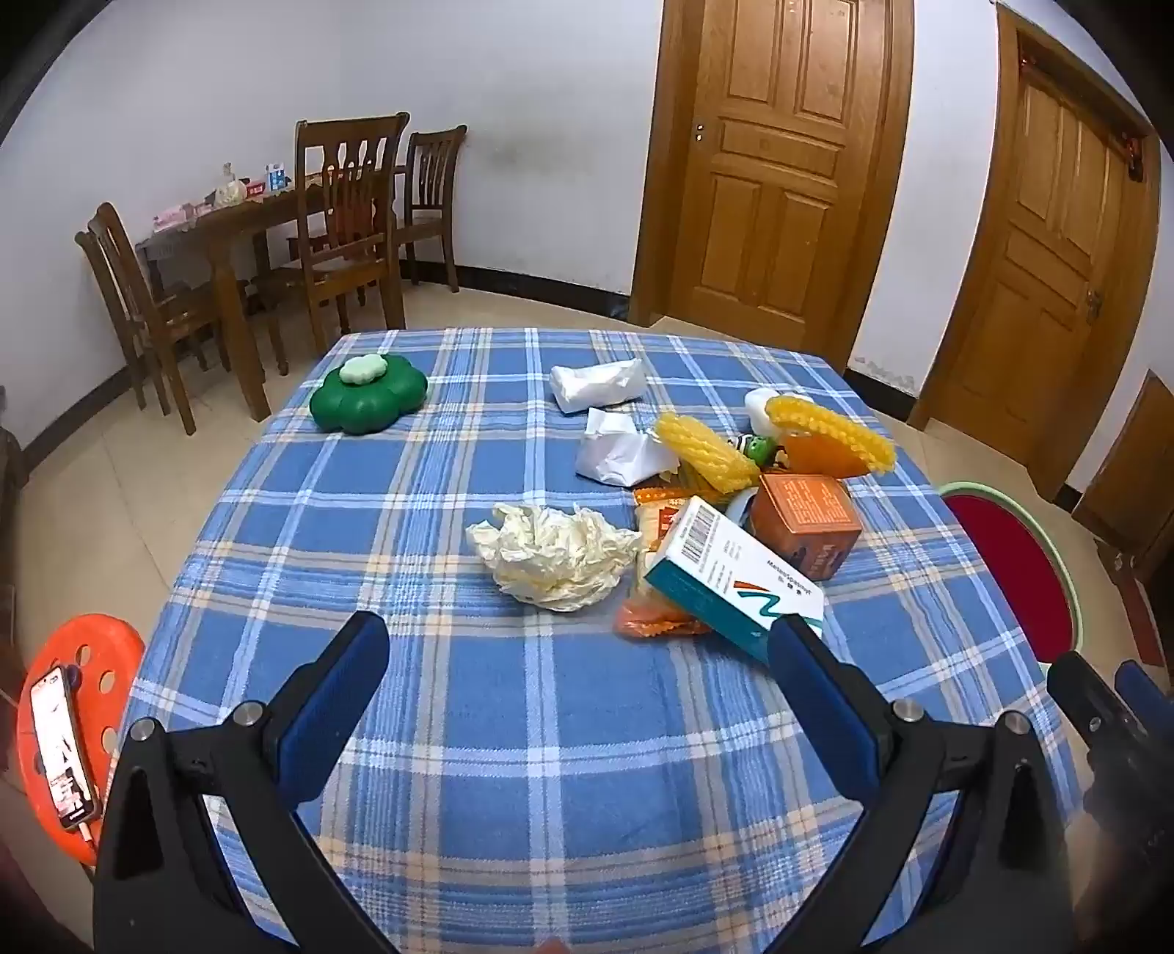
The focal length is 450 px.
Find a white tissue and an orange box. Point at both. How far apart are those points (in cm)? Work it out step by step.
White tissue: at (560, 561), depth ≈ 19.6 cm
Orange box: at (800, 514), depth ≈ 20.9 cm
Offset across the image ≈ 12.1 cm
Depth offset = 20.9 - 19.6 = 1.3 cm
Distance = √(offset across the image² + depth offset²) = √(12.1² + 1.3²) = 12.2 cm
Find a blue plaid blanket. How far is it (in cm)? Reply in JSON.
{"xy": [536, 776], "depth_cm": 15.1}
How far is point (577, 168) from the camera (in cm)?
161.7
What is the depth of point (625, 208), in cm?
165.5
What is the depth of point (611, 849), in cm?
12.9
